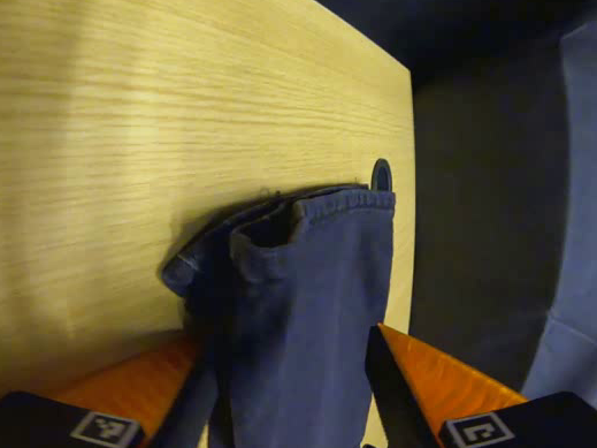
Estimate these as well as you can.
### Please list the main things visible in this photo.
Dark fabric item, light wood-grain surface, orange-and-black gripper fingers

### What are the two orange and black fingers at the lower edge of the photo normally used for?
Gripping and holding objects

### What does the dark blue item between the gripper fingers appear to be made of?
It appears to be made of fabric.

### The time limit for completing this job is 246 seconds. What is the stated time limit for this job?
246 seconds

### What is the depth value of the wooden table at pixel column 29, row 107? I need it in metres.
Roughly 0.072m.

